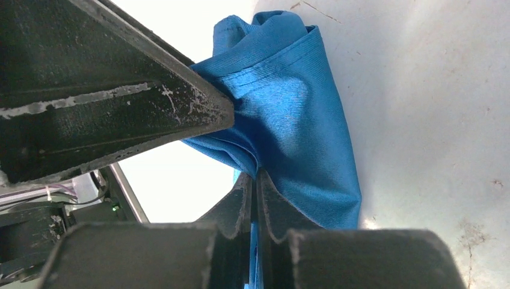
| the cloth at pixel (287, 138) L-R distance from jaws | 1.7 centimetres right |
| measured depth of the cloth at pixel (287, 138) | 12.9 centimetres |
